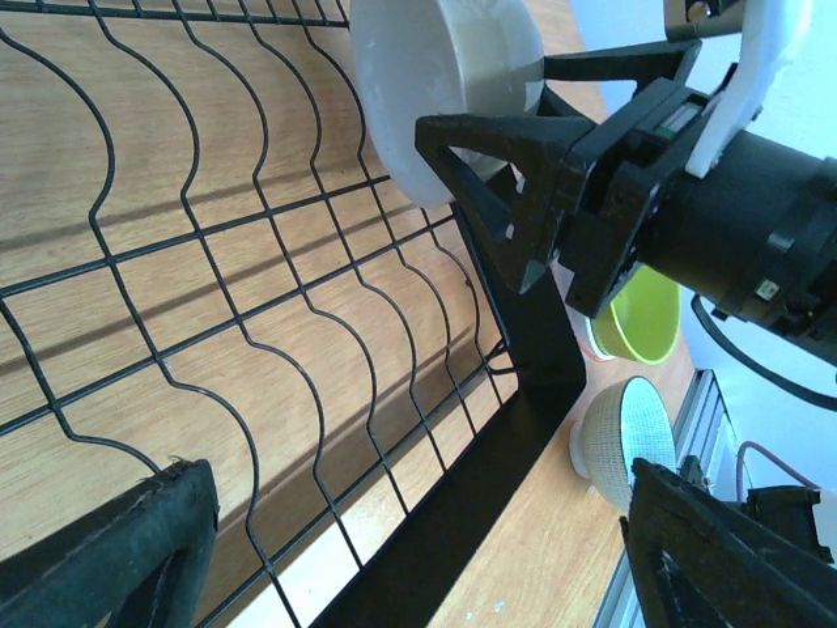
If the robot picked up the white bowl located at <463, 52> and carried it to the yellow-green bowl located at <637, 327>, would that object end up farther from the camera or closer to it than where it started? farther
The gripper should back off from the yellow-green bowl located at <637, 327>; which way should it move sideways? left
To get the white bowl located at <463, 52> over to the yellow-green bowl located at <637, 327>, would it have to go right or left in the image? right
Toward the white bowl located at <463, 52> in the image: is the yellow-green bowl located at <637, 327> moved up or down? up
